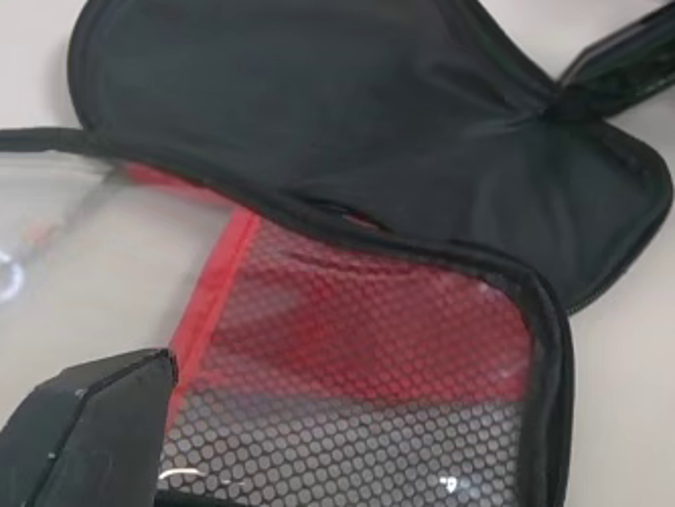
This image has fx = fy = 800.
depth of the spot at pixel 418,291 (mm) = 267
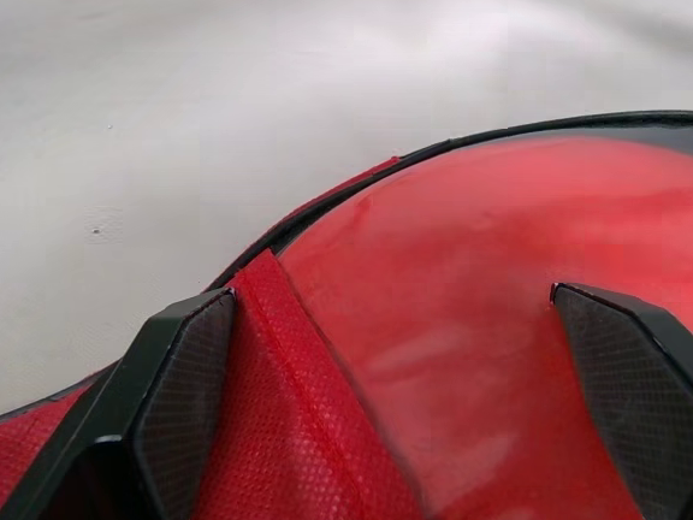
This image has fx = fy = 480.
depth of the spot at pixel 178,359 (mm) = 71
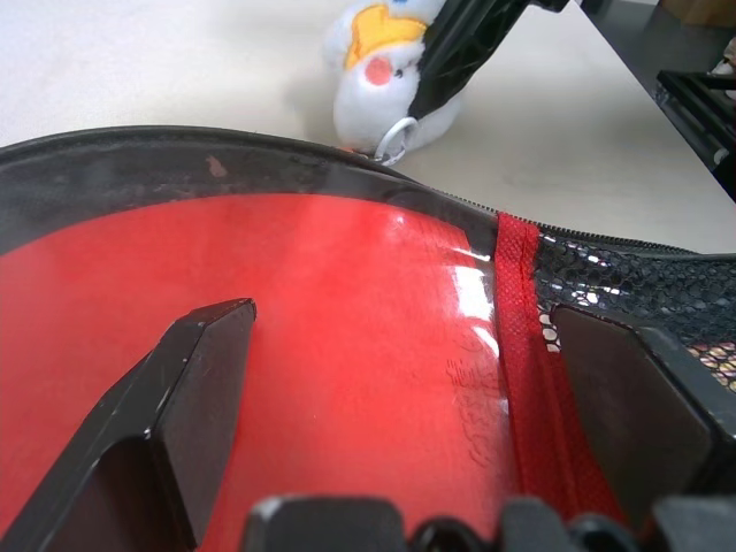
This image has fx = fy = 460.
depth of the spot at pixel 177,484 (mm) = 61
